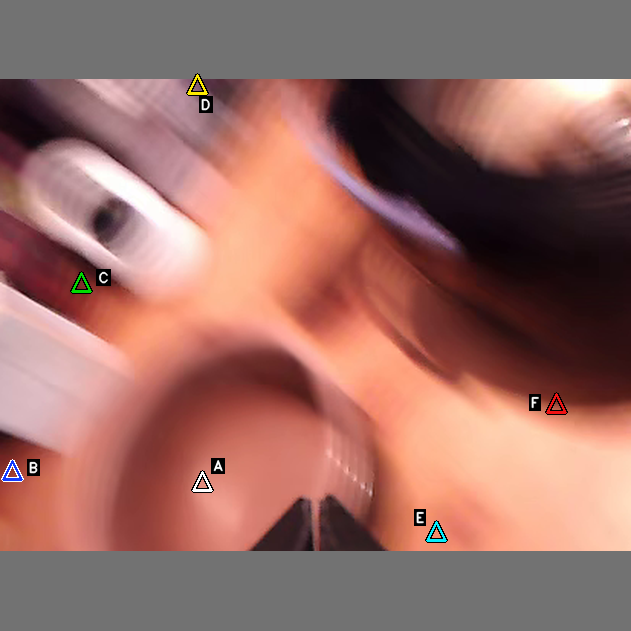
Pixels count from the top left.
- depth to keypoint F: 41.9 cm
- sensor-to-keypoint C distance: 69.5 cm
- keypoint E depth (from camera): 41.5 cm
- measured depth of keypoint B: 61.9 cm
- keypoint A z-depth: 46.3 cm
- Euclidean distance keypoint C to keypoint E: 44.8 cm
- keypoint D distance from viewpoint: 70.9 cm
